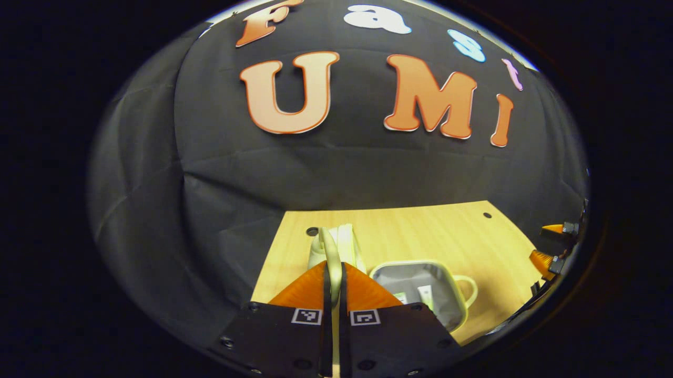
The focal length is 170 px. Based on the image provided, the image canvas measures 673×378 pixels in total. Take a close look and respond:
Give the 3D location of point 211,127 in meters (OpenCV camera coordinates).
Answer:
(-0.499, -0.300, 0.489)

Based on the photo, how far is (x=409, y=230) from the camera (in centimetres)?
62.1

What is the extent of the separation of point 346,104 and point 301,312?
557mm

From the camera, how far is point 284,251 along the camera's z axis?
54.9 cm

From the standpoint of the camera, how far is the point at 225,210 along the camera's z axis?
659 millimetres

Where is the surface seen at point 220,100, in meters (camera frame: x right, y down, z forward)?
(-0.446, -0.405, 0.434)

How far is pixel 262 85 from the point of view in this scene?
1.373ft

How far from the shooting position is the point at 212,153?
0.544 m

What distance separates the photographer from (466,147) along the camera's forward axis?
1.723ft

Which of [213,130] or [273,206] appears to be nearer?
[213,130]

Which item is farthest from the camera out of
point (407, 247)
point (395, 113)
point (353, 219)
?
point (353, 219)

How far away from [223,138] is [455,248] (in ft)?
3.368

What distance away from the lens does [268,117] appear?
498 millimetres

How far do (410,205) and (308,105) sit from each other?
25.54 inches

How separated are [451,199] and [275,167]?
0.852 metres

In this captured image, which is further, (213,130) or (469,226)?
(469,226)

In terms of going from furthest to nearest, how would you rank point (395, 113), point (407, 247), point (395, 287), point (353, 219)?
point (353, 219) > point (407, 247) > point (395, 113) > point (395, 287)

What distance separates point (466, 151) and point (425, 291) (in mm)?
627

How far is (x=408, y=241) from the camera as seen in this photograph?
569 millimetres

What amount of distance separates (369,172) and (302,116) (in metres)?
0.336

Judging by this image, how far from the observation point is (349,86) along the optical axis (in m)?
0.420

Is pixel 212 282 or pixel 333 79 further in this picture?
pixel 212 282

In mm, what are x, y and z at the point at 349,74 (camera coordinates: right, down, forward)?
(42, -415, 393)
